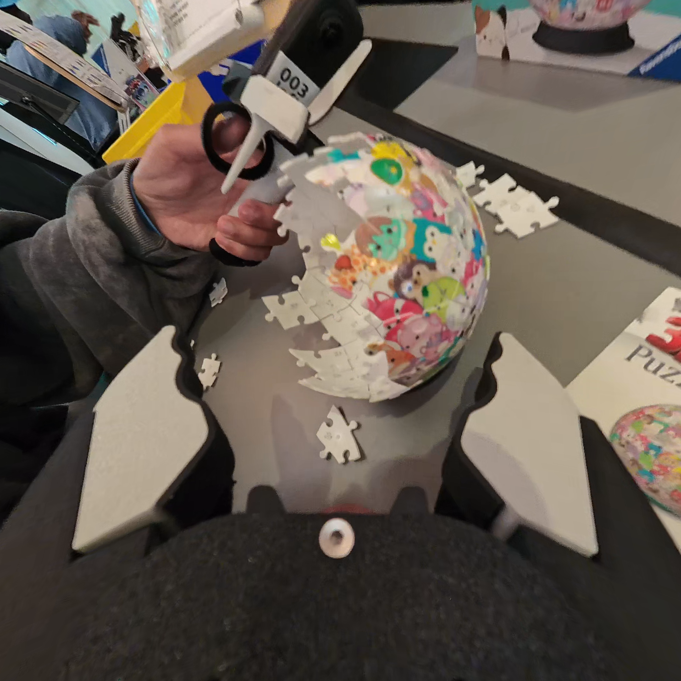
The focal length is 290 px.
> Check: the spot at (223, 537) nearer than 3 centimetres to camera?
Nope.
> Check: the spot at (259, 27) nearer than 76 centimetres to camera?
Yep.
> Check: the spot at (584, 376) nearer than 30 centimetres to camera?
Yep.
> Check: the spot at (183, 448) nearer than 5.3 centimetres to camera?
Nope.
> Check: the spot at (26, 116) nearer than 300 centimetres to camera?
Yep.
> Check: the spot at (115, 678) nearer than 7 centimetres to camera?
Yep.
